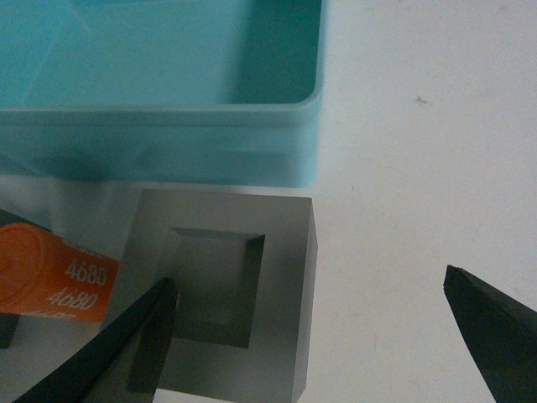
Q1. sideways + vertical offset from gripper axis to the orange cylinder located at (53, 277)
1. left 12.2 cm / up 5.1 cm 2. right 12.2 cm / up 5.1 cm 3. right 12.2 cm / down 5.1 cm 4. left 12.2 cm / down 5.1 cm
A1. 4

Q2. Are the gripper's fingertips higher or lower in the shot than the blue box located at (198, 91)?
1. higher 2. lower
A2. 2

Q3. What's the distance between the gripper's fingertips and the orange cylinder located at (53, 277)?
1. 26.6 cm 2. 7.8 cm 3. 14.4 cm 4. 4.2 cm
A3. 3

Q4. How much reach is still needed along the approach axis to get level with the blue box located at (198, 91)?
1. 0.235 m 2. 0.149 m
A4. 1

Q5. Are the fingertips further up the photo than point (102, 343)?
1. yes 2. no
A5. 1

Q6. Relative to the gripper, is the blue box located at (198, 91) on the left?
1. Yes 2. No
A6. 1

